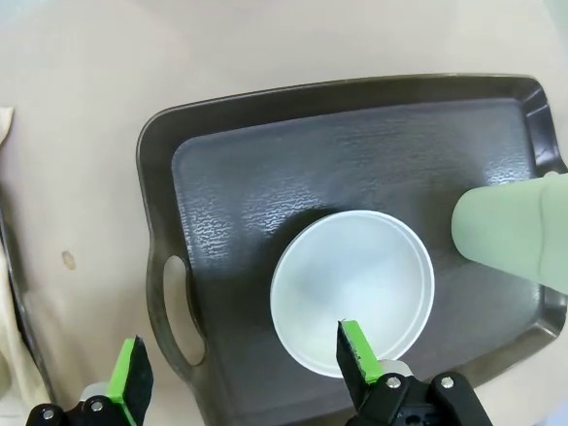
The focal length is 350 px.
(1) Compute the depth of pixel (402, 409) in camera coordinates.
A) 8.8 cm B) 13.7 cm
Solution: A) 8.8 cm
(2) Compute the depth of pixel (512, 409) in camera coordinates.
A) 32.5 cm B) 9.1 cm C) 61.5 cm D) 17.2 cm
Solution: A) 32.5 cm
(3) Compute the depth of pixel (329, 326) in camera coordinates.
A) 25.1 cm B) 44.5 cm
Solution: A) 25.1 cm
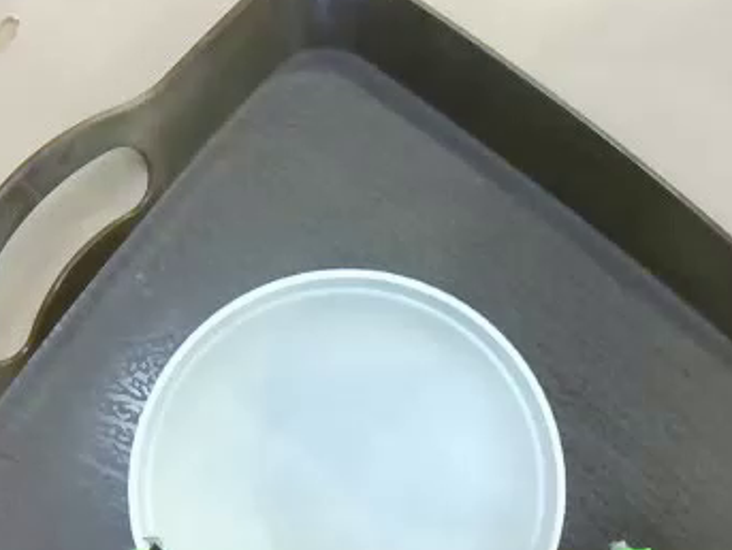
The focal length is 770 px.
(4) Compute the depth of pixel (199, 293) in camera coordinates.
A) 7.5 cm B) 25.2 cm C) 13.8 cm D) 46.1 cm
Solution: B) 25.2 cm
(5) Compute the depth of pixel (45, 367) in camera coordinates.
A) 52.2 cm B) 24.0 cm
Solution: B) 24.0 cm
(6) Compute the depth of pixel (417, 41) in camera coordinates.
A) 26.8 cm B) 15.8 cm
Solution: A) 26.8 cm
